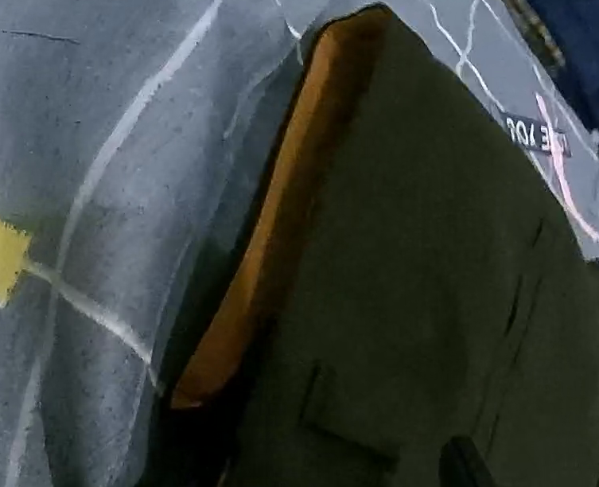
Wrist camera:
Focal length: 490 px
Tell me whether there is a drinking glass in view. No, there is no drinking glass in view.
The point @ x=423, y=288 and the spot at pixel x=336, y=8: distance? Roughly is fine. 13 cm.
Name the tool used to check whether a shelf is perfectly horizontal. A spirit level
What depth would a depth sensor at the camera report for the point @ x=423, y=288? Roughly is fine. 14 cm.
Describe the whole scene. A dark olive, nearly black item with an orange strip along one edge lies on a blue-grey fabric. The fabric is patterned with pale wavy lines, a yellow patch and a small dark label with white lettering. Some dark blue material shows in the top right corner.
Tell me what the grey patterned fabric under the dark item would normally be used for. Fabric like this is normally used as a covering, such as a bedsheet or a blanket.
